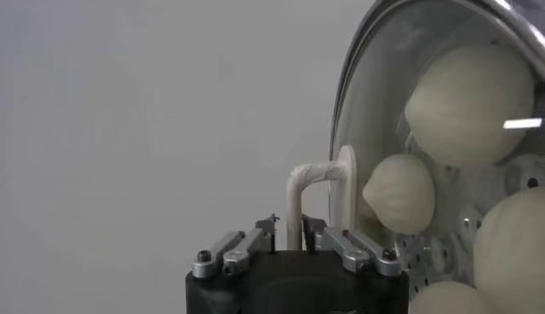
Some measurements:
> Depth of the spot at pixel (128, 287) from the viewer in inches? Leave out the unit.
19.9
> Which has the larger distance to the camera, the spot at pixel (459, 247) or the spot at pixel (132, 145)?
spot at pixel (132, 145)
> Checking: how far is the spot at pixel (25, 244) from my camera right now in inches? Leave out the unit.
19.7
